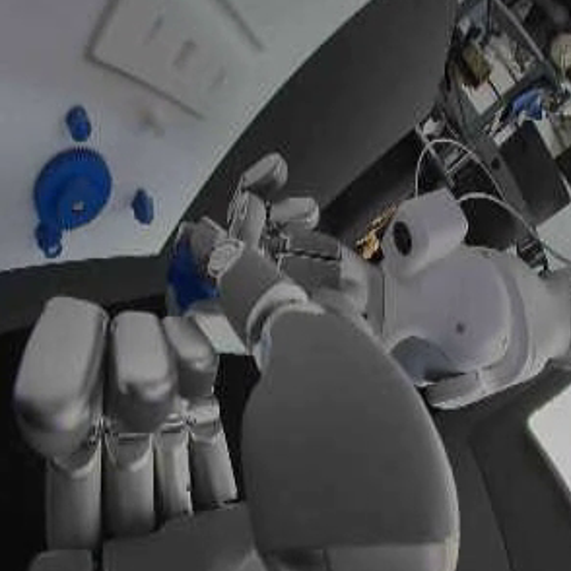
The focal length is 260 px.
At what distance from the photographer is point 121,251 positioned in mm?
257

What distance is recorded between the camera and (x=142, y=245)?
11.08 inches

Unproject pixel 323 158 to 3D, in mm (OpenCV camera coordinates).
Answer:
(67, -172, 433)

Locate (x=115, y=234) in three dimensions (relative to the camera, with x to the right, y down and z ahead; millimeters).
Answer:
(-169, -50, 231)

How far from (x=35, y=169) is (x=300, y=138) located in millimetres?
300

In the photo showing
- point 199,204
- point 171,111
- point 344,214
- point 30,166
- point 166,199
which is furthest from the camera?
point 344,214

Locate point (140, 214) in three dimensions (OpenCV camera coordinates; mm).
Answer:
(-127, -56, 212)

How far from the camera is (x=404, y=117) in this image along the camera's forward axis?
1.582ft

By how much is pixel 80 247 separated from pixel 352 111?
1.231 ft

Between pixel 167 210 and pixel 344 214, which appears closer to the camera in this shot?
pixel 167 210

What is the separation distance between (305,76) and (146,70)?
0.169 meters

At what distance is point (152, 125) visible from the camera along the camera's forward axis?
17.4cm

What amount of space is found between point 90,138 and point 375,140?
496 millimetres

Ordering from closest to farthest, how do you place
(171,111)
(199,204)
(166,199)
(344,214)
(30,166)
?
(30,166)
(171,111)
(166,199)
(199,204)
(344,214)

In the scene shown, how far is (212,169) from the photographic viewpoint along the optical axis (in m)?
0.271

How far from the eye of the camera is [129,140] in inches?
6.62

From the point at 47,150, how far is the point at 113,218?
97 mm

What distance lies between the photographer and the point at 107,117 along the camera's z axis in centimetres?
14.1

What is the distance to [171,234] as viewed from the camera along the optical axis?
1.052ft

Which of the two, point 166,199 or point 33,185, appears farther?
point 166,199

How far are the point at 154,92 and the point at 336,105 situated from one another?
24.9cm

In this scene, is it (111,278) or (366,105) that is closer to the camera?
(111,278)

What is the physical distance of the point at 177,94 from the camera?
16.5cm
